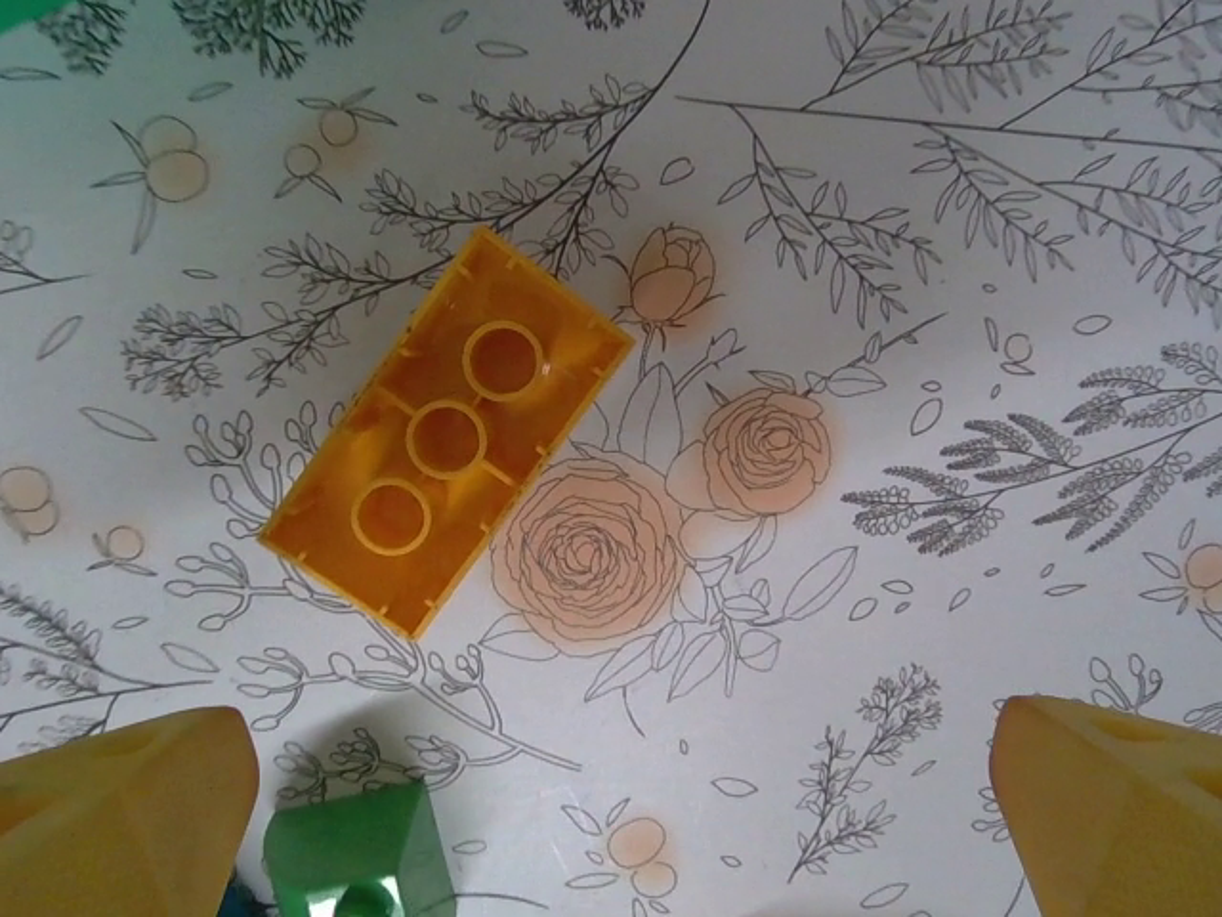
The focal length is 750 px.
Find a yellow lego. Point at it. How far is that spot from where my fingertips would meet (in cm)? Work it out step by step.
Where the fingertips would meet: at (626, 742), depth ≈ 9.3 cm
Yellow lego: at (503, 358), depth ≈ 12.6 cm
Forward = object depth - fingertip depth = 12.6 - 9.3 = 3.3 cm
Right of the fingertips ≈ -2.0 cm
Down from the fingertips ≈ -5.2 cm
Distance = sqrt(forward^2 + right^2 + down^2) = sqrt(3.3^2 + (-2.0)^2 + (-5.2)^2) = 6.5 cm
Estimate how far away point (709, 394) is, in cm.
14.9
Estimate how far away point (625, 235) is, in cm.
14.3
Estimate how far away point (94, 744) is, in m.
0.080
